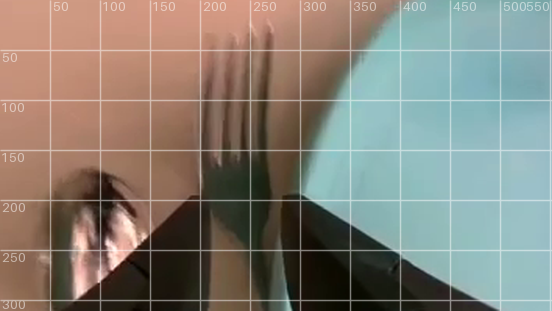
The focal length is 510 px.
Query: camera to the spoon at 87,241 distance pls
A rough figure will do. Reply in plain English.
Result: Approximately 13 centimeters.
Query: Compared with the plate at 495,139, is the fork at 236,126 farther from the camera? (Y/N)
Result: N
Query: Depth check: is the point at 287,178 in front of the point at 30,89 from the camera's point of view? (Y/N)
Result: N
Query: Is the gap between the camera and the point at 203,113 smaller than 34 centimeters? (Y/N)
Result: Y
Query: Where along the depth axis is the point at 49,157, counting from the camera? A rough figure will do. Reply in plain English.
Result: Somewhere near 14 centimeters.
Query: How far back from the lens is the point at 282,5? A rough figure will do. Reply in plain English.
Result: Around 17 centimeters.
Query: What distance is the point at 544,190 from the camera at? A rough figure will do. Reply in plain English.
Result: That's 24 centimeters.
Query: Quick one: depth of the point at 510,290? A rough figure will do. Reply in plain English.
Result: Roughly 22 centimeters.
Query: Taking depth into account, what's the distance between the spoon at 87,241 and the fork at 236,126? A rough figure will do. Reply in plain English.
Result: approx 6 centimeters
